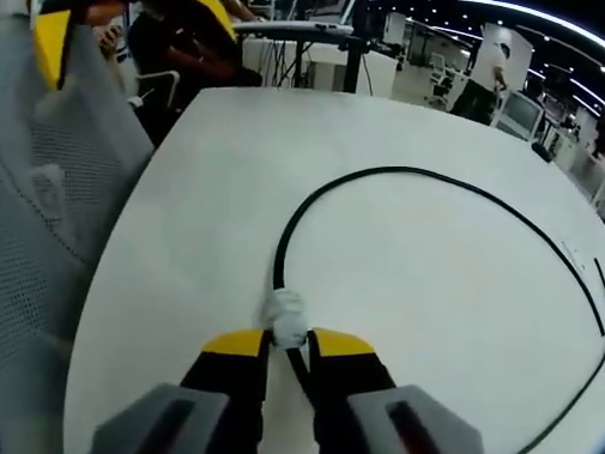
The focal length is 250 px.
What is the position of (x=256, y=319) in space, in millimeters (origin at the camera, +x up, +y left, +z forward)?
(-55, 26, 141)

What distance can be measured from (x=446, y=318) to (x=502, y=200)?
0.794 ft

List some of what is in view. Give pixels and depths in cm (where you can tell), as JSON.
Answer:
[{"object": "cable", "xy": [388, 170]}, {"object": "gland", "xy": [284, 314], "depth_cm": 12.6}]

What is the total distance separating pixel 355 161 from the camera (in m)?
0.28

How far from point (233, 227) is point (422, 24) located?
6212 millimetres

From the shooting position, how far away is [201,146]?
0.897 feet

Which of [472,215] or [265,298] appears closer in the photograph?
[265,298]

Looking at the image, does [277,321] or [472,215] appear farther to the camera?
[472,215]

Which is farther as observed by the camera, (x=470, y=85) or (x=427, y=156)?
(x=470, y=85)

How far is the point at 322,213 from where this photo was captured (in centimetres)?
21.2

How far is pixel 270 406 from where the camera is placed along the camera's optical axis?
0.10m

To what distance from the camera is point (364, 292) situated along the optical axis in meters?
0.16

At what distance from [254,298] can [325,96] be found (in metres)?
0.45

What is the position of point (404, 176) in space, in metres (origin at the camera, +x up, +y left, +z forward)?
(0.057, -0.118, 0.271)

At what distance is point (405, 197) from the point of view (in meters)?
0.24

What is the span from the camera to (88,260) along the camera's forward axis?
0.524 feet

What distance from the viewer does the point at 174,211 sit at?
0.19 meters

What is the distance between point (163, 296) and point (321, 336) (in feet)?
0.34
